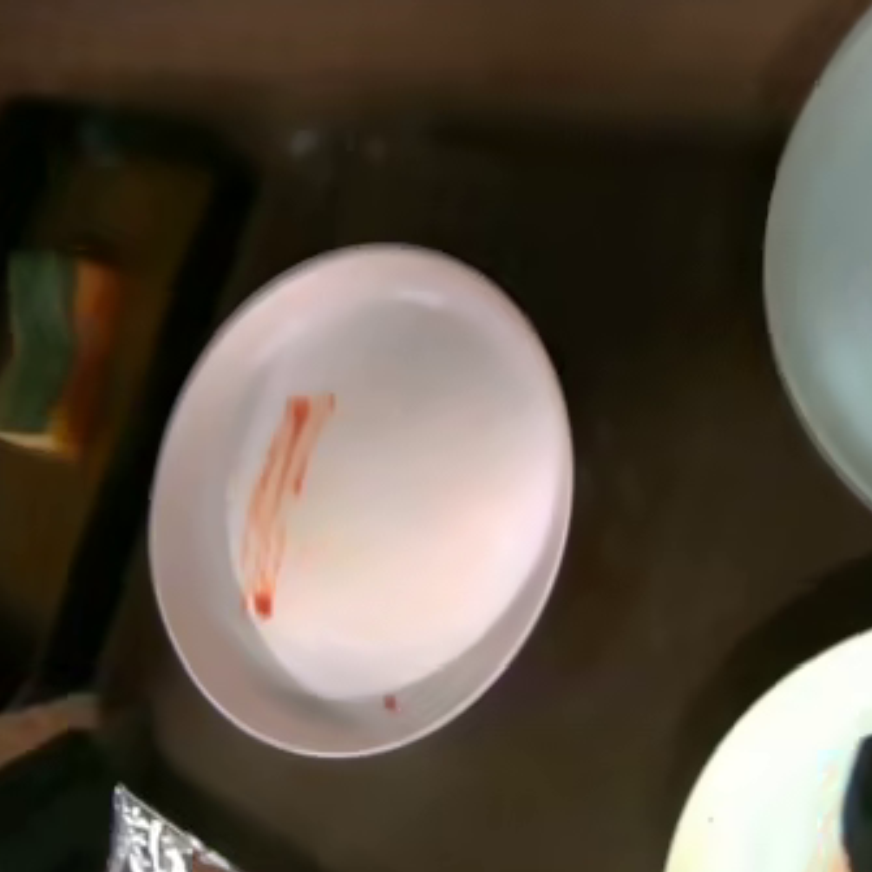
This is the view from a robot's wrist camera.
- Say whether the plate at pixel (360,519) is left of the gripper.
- yes
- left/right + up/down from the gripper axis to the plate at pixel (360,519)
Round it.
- left: 0.05m, then down: 0.09m
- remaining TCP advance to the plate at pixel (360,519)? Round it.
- approximately 0.22m
